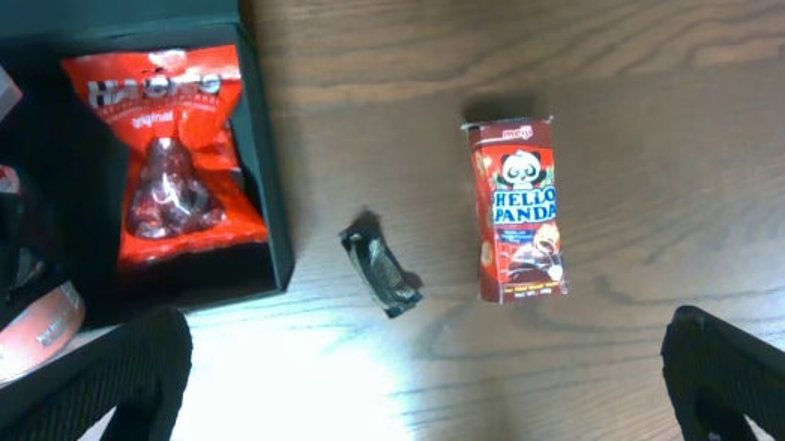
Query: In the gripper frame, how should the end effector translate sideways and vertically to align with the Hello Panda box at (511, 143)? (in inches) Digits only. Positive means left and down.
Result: (-2.5, 2.7)
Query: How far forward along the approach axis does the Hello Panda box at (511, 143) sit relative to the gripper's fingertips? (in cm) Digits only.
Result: 28.0
